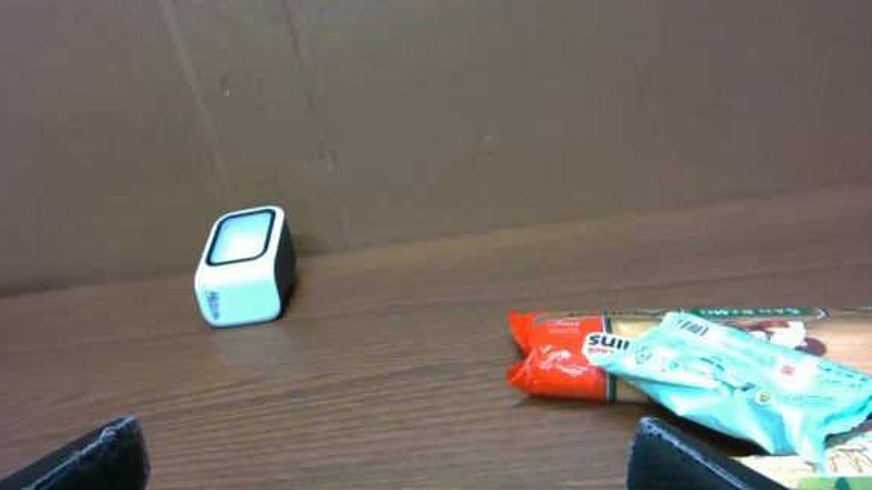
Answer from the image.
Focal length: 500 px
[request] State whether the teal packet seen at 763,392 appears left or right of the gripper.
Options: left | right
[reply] right
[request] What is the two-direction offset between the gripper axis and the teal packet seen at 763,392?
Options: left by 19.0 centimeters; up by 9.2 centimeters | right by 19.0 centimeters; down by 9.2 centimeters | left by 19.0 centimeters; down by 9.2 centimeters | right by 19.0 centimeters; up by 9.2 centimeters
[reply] right by 19.0 centimeters; down by 9.2 centimeters
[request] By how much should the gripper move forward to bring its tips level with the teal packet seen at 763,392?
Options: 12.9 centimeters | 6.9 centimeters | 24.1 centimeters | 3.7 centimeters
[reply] 12.9 centimeters
